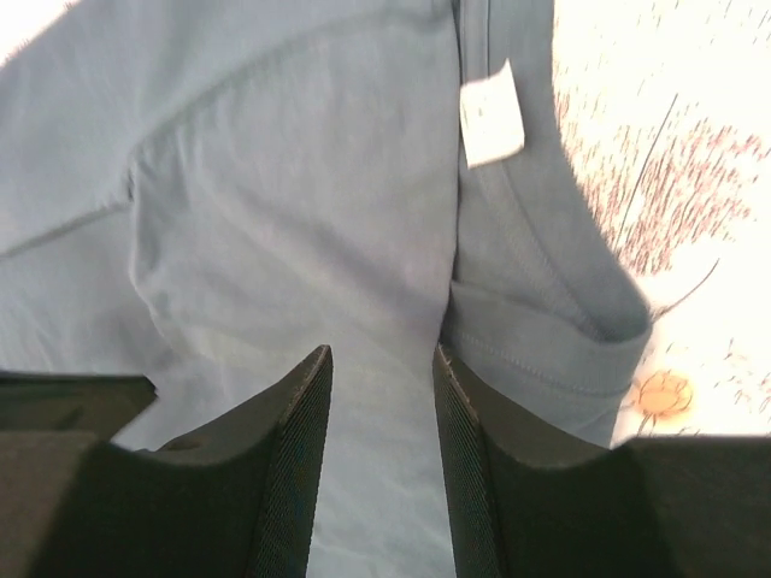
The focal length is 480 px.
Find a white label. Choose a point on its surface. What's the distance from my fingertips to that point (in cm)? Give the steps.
Where the fingertips would meet: pixel (381, 355), depth ≈ 14.9 cm
White label: pixel (490, 117), depth ≈ 17.2 cm
Forward = object depth - fingertip depth = 17.2 - 14.9 = 2.3 cm
Right of the fingertips ≈ 4.0 cm
Down from the fingertips ≈ -8.4 cm
Straight-line distance = √(forward² + right² + down²) = √(2.3² + 4.0² + (-8.4)²) = 9.6 cm
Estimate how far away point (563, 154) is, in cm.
16.6
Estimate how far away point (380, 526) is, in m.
0.268
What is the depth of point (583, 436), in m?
0.192
